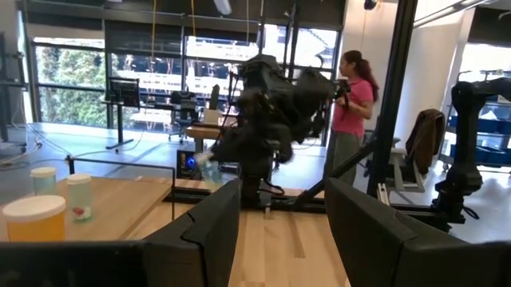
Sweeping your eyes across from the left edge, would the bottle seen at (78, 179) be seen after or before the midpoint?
before
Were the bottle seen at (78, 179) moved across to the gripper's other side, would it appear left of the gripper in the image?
no
